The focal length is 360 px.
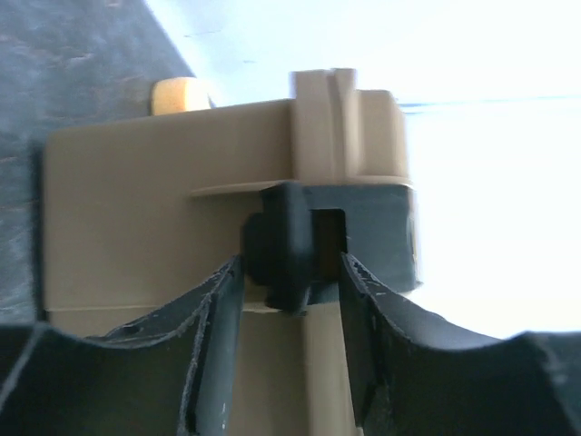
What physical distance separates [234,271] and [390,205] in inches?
3.32

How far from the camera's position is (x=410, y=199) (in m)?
0.180

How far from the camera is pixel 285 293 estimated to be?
0.471 ft

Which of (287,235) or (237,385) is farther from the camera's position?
(237,385)

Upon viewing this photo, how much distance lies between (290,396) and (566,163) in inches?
34.70

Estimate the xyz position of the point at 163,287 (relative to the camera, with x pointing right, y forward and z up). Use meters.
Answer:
(-0.069, 0.186, -0.036)

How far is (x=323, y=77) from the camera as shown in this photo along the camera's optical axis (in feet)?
0.600

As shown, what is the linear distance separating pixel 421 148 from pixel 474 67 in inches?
7.35

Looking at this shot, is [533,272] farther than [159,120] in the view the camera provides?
Yes

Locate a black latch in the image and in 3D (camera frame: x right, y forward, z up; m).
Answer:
(289, 240), at (-0.003, 0.143, -0.008)

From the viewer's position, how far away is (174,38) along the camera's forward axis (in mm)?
474

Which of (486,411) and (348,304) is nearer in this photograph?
(486,411)

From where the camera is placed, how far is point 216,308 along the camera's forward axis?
0.095m

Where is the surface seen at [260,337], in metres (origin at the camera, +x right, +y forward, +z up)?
(-0.017, 0.170, -0.057)

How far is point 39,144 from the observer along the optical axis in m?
0.213

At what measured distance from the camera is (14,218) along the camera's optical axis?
0.627 ft

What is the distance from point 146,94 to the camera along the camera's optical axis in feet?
1.222

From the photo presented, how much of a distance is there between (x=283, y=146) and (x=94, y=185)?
0.109m
